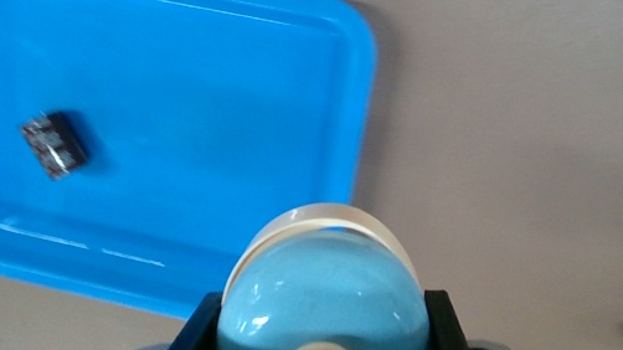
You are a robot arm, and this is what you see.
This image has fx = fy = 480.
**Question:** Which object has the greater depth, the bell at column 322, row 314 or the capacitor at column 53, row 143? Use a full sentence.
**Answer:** Ranking the bell at column 322, row 314 and the capacitor at column 53, row 143 by depth, the farther comes out as the capacitor.

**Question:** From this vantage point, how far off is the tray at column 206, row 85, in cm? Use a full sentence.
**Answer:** The tray at column 206, row 85 appears at a camera distance of 34.7 centimetres.

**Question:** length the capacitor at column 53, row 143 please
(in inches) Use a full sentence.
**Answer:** Lengthwise, the capacitor at column 53, row 143 comes in at around 1.8 inches.

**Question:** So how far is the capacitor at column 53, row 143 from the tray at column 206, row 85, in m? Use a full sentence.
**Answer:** The vector from the capacitor at column 53, row 143 to the tray at column 206, row 85 has a length of 0.120 metres.

